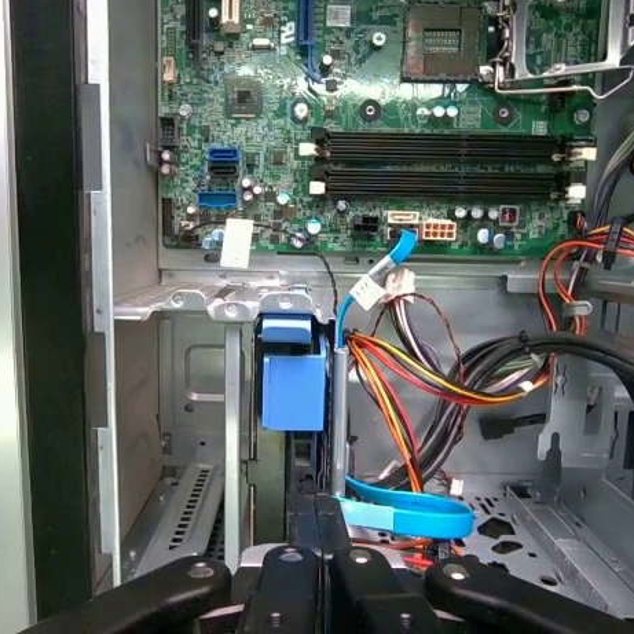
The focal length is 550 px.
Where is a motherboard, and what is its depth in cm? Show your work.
Position in the image: (336, 112)
Endpoints: (161, 115), (592, 115)
Span in the image = 592 − 161 = 431 px
Real span ≈ 24.1 cm
Depth = focal length × real span ÷ span in the image = 550 × 24.1 ÷ 431 = 30.8 cm
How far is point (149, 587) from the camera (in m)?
0.099
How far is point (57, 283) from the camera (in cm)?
16.6
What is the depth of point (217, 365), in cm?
34.2
